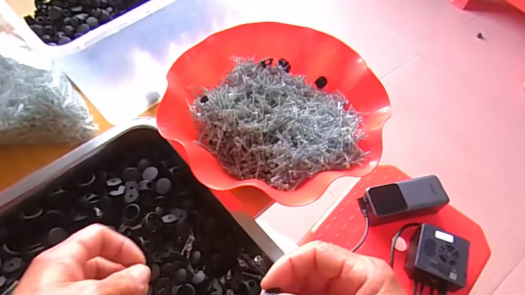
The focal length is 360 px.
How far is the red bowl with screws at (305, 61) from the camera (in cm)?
38.3
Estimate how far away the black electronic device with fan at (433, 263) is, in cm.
54.2
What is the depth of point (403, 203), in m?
0.560
